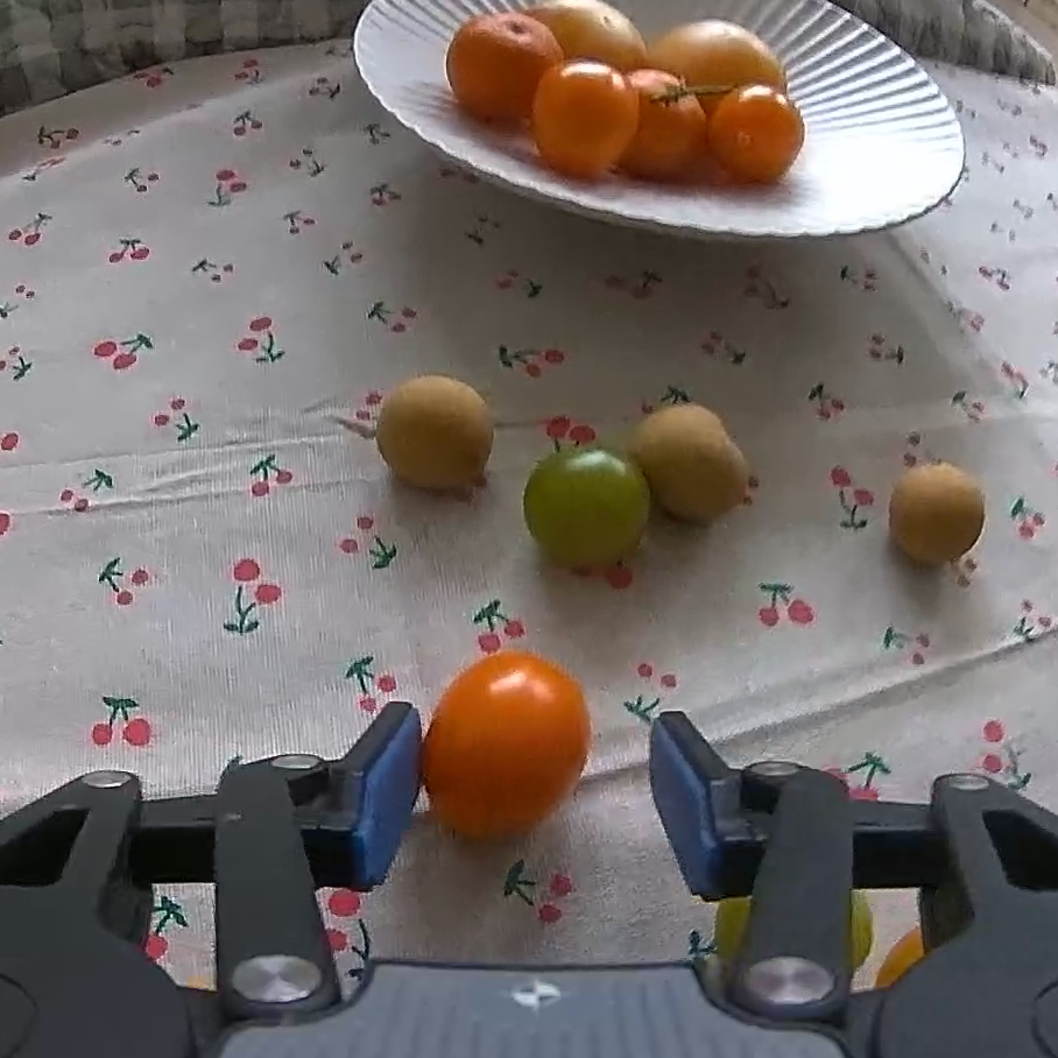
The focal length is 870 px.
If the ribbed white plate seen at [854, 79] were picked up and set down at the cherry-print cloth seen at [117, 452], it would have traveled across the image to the left.
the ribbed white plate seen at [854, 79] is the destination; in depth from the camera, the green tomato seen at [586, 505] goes farther
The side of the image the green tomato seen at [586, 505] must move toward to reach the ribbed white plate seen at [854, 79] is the right.
